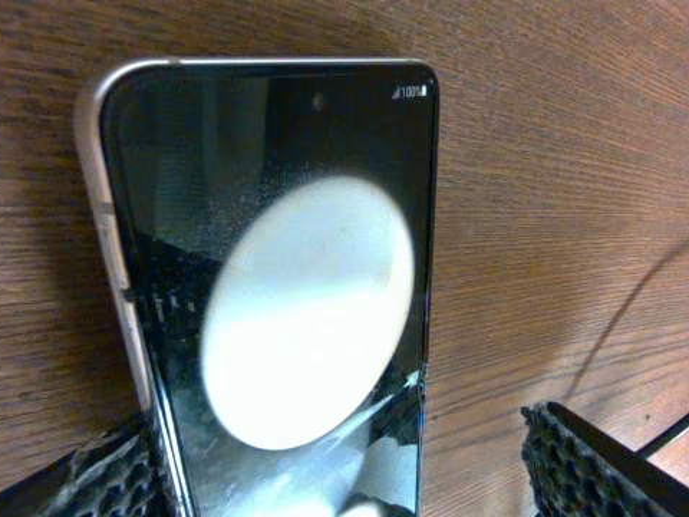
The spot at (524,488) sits 0.202 meters from the camera.
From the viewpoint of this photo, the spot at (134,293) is 0.075 meters away.
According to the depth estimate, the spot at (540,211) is 0.147 meters from the camera.
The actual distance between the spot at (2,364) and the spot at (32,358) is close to 0.004 meters.
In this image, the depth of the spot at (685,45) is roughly 0.166 meters.
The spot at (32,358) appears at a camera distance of 0.081 meters.
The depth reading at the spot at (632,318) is 0.212 meters.
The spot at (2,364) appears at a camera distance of 0.079 meters.
